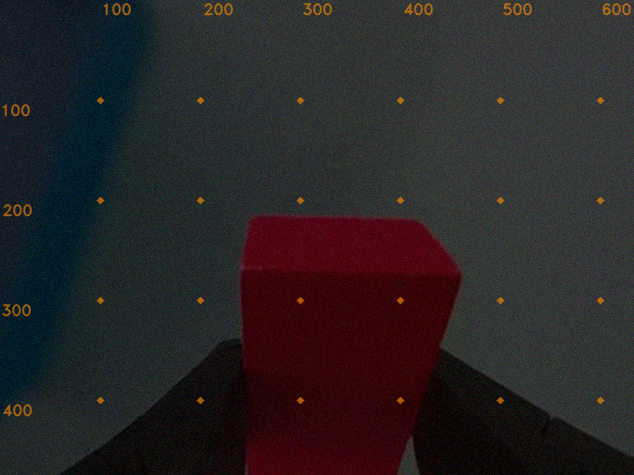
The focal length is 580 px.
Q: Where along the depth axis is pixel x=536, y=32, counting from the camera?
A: ~22.3cm.
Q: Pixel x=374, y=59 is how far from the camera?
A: ~22.1cm.
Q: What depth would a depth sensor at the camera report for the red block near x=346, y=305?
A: ~8.2cm.
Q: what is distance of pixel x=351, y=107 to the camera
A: ~22.2cm.
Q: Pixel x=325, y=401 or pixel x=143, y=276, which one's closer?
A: Pixel x=325, y=401.
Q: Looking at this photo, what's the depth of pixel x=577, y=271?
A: ~23.0cm.
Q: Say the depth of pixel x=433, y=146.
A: ~22.4cm.
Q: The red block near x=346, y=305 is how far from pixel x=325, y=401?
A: ~2.1cm.
